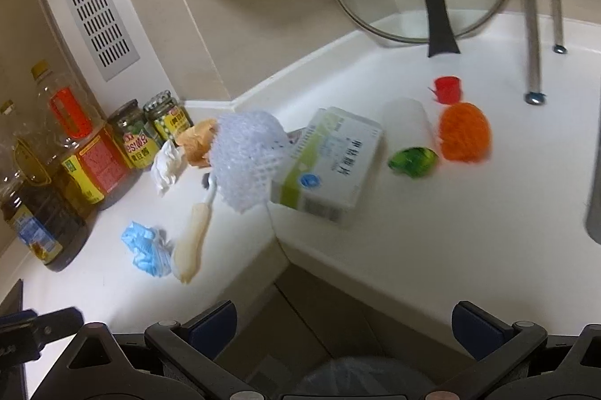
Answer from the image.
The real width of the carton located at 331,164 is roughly 6.8 centimeters.
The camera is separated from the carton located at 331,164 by 28.9 centimeters.
